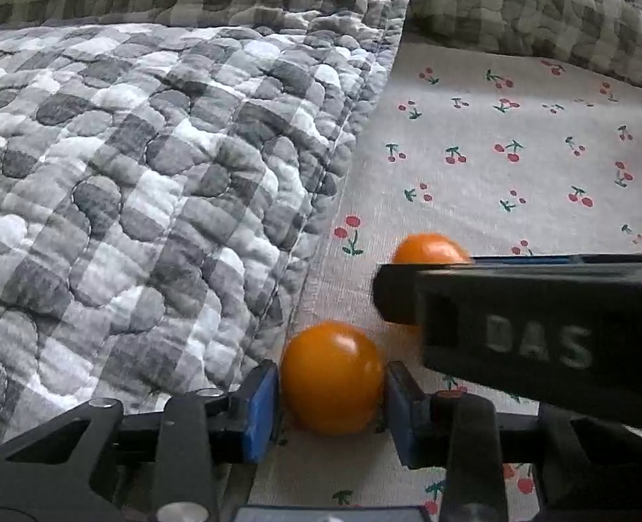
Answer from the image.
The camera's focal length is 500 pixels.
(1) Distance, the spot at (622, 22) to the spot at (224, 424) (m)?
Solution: 0.333 meters or so.
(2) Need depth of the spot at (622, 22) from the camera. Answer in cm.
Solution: Around 25.8 centimeters.
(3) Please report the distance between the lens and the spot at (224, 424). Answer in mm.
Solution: Roughly 104 millimeters from the viewpoint.
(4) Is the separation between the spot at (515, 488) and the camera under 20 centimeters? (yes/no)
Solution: Yes
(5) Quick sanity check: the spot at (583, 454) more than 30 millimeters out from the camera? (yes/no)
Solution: Yes
